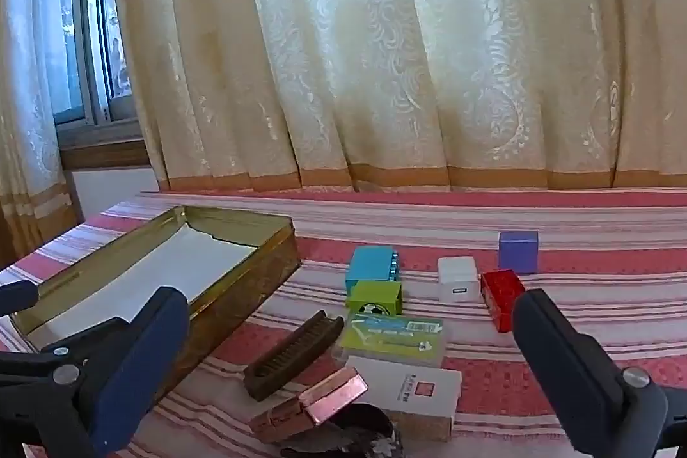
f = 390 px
Prompt: Between saying the white box @ (457, 272) is on the photo's right and saying it is on the photo's left, which is the mistake, the second or the first?
Response: The second

Prompt: Someone directly behind the camera, looking where it looks, wants to face the white box @ (457, 272). Should they turn right or left?
Response: Right

